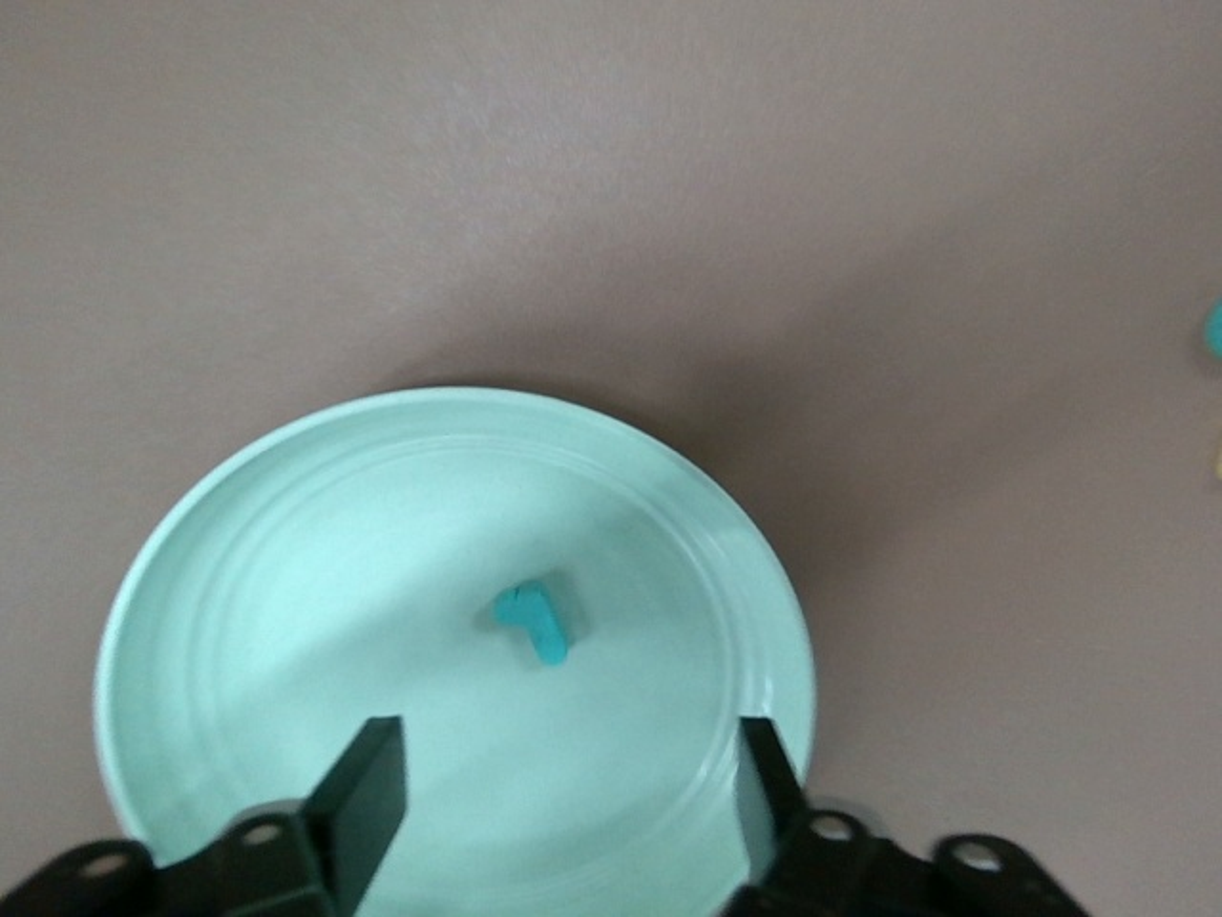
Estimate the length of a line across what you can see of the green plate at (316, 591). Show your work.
Actual size ≈ 18.9 cm
Edges: (102, 652), (810, 652)
Size in the image = 810 − 102 = 708 px
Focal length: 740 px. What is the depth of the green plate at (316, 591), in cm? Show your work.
Depth = focal length × actual size / size in the image = 740 × 18.9 / 708 = 19.8 cm
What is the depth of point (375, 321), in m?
0.205
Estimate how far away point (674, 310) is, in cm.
21.3
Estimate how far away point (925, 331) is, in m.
0.221
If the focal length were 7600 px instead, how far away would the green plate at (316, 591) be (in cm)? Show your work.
Depth = focal length × actual size / size in the image = 7600 × 18.9 / 708 = 202.9 cm
